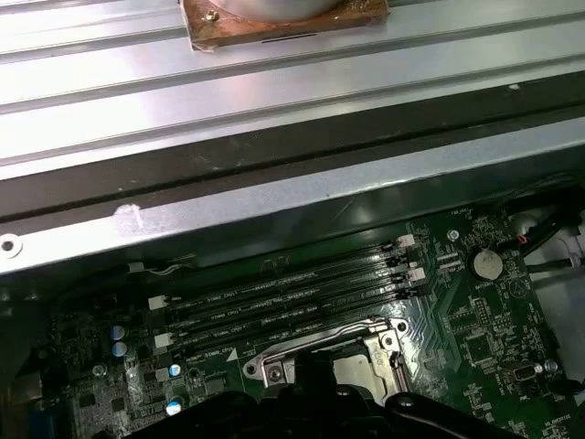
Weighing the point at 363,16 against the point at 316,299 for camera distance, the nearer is the point at 316,299.
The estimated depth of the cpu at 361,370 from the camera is 8.3 inches.
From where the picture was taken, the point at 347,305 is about 8.8 inches away.
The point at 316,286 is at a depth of 8.8 inches.
